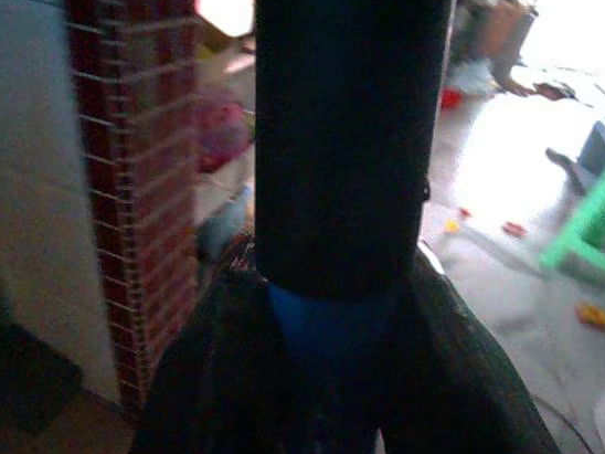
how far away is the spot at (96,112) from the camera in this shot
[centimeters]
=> 49.3 cm
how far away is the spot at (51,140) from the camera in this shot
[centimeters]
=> 56.5 cm
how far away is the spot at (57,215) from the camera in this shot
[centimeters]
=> 63.7 cm
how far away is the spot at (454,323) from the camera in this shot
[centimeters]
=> 6.3 cm
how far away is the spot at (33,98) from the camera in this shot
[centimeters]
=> 54.1 cm
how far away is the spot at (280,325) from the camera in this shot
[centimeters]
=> 6.7 cm
